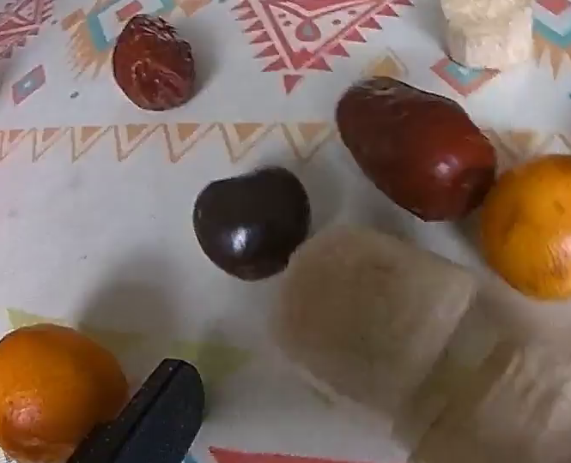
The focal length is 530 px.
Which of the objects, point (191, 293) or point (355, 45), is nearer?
point (191, 293)

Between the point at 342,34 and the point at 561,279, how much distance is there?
12.4cm

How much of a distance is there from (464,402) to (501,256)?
0.116 feet

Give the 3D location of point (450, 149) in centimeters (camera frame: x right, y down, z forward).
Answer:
(3.7, -1.9, 11.4)

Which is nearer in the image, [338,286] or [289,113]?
[338,286]

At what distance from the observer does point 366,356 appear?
91 millimetres

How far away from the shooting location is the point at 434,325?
0.288 ft

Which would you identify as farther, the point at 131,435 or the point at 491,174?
the point at 491,174

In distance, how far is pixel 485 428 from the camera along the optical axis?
0.264 feet

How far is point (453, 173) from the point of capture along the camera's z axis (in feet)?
0.375

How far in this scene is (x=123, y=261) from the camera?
151 mm

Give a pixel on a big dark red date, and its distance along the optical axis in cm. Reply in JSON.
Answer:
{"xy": [414, 148], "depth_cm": 11.7}

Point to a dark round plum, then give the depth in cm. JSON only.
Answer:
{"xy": [252, 221], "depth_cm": 12.1}

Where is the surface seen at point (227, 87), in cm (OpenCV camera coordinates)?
(-2.2, -4.9, 18.0)

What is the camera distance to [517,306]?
117 mm

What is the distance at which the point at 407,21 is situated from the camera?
0.180 metres

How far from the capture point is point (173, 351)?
13.3 cm

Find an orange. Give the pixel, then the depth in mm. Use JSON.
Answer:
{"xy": [49, 393], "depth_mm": 101}

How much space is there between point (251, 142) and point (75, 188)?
0.211 ft
